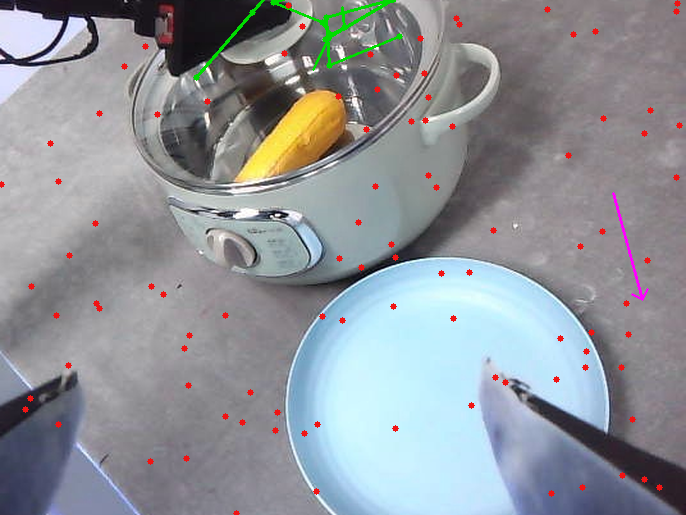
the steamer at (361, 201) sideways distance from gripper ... 5.0 centimetres to the right
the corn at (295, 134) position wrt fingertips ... 0.8 centimetres to the right, 1.2 centimetres up and 34.6 centimetres forward
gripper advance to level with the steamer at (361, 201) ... 25.6 centimetres
